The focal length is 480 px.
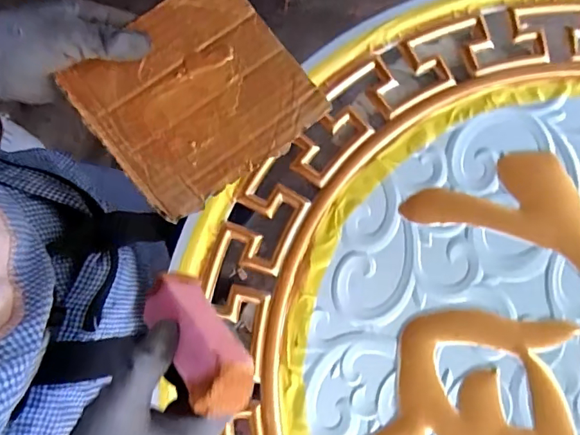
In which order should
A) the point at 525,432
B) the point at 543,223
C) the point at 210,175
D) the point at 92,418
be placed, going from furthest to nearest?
the point at 543,223
the point at 525,432
the point at 210,175
the point at 92,418

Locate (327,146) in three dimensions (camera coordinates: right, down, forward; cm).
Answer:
(3.9, -7.3, 49.8)

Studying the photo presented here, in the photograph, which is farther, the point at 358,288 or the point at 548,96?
the point at 548,96

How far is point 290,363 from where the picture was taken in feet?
1.460

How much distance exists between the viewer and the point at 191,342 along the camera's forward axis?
28.4 cm

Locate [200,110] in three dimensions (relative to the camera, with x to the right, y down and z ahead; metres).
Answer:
(-0.070, -0.084, 0.387)

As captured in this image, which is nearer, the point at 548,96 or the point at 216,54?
the point at 216,54

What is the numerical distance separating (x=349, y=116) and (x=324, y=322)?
0.211m

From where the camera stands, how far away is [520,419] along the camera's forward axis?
0.425m

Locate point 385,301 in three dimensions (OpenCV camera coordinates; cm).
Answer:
(9.0, 8.0, 45.5)

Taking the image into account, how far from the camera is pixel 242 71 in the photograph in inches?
15.49

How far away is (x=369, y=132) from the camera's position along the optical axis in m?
0.497

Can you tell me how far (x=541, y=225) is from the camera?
46.6 cm

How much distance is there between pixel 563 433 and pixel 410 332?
15.7 cm

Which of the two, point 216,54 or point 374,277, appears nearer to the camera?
point 216,54

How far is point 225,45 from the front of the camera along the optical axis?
0.397m

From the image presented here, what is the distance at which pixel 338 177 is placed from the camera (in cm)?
48.7

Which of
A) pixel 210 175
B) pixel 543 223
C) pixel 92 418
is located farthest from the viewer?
pixel 543 223

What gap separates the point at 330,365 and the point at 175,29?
0.319 meters

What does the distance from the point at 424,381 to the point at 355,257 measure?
0.425 ft

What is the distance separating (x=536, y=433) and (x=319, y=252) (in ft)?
0.824

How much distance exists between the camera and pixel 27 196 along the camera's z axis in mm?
399

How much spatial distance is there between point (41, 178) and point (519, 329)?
1.462 feet
